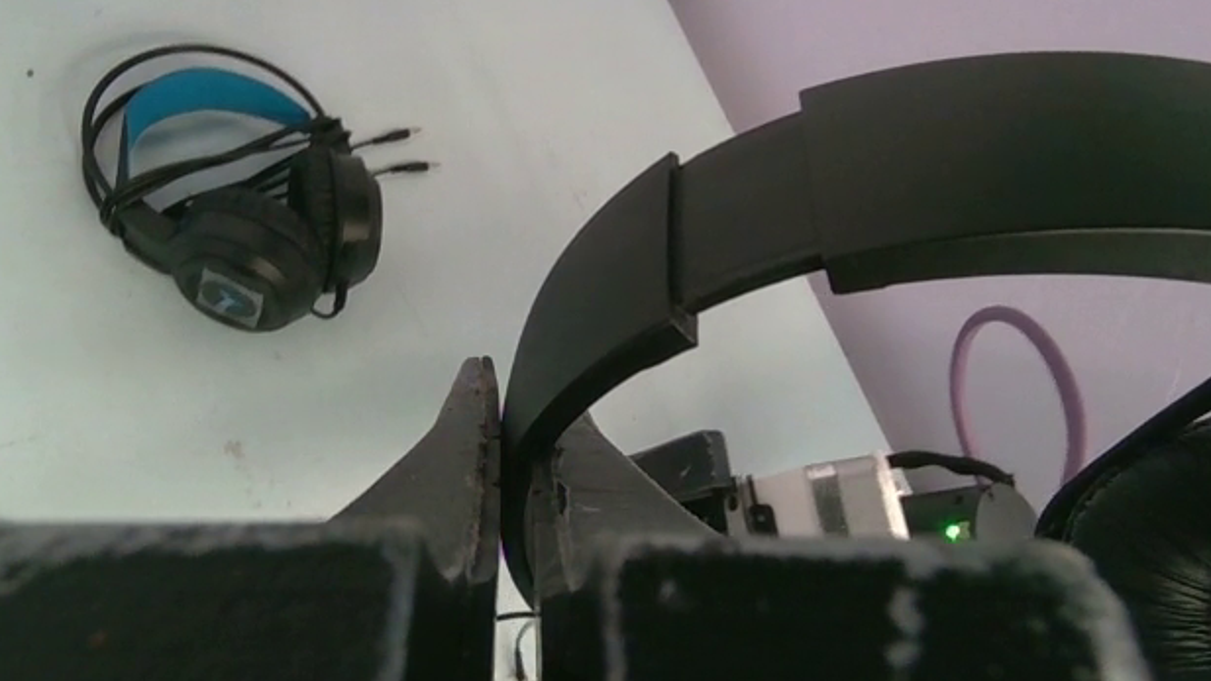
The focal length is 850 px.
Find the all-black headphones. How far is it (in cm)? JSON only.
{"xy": [1003, 163], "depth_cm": 7.2}
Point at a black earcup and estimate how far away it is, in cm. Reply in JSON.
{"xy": [248, 258], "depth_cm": 51.7}
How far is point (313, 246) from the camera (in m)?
0.54
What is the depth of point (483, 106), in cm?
77.5
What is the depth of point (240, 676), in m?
0.03
